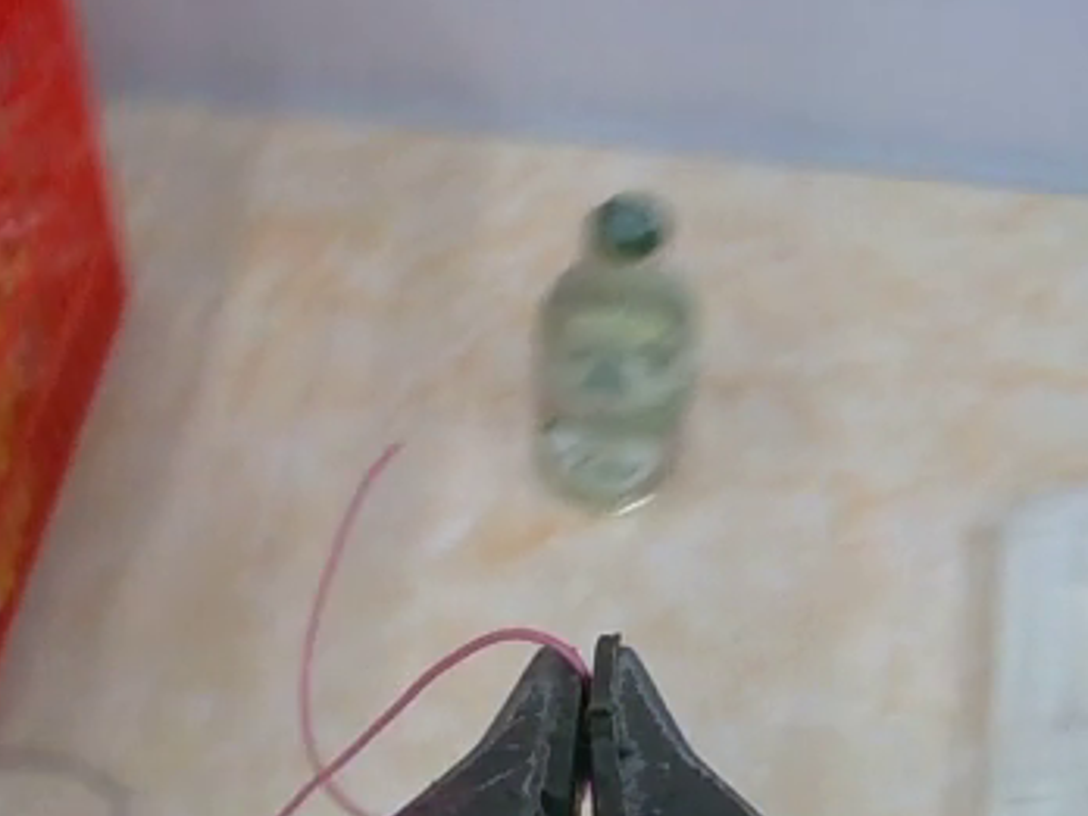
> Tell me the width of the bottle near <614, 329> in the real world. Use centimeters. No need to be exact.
6
